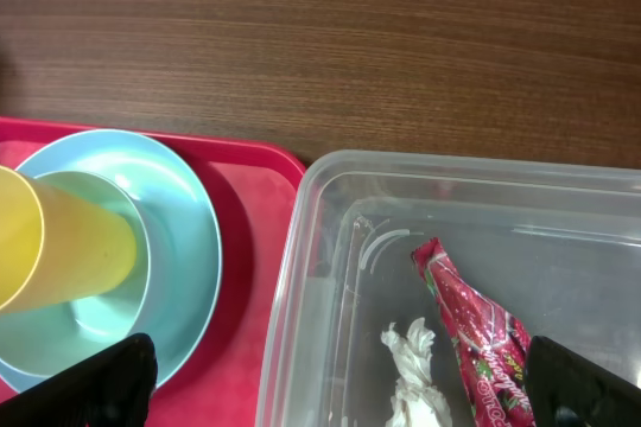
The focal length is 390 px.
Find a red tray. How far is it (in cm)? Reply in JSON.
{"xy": [249, 172], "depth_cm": 26.4}
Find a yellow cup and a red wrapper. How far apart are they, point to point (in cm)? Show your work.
Yellow cup: at (49, 247), depth ≈ 17.9 cm
Red wrapper: at (489, 336), depth ≈ 20.8 cm
Difference in the image plane ≈ 22.4 cm
Depth difference = 20.8 − 17.9 = 2.9 cm
Distance = √(difference in the image plane² + depth difference²) = √(22.4² + 2.9²) = 22.6 cm
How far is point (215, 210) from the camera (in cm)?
24.4
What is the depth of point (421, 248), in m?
0.229
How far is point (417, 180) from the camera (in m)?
0.157
